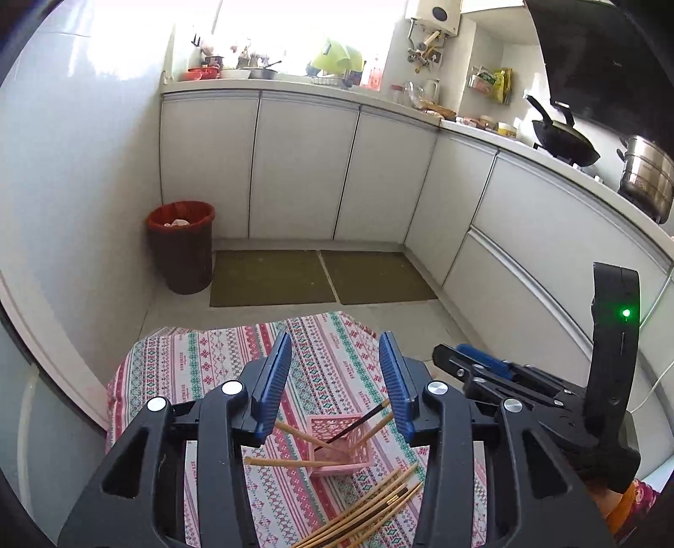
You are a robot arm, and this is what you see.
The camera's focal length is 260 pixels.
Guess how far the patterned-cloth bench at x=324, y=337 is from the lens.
52.2 cm

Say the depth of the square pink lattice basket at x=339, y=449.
31.5 cm

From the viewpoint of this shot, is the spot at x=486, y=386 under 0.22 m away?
yes

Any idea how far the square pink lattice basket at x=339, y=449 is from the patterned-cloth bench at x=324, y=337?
24.3 cm

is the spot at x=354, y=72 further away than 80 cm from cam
yes

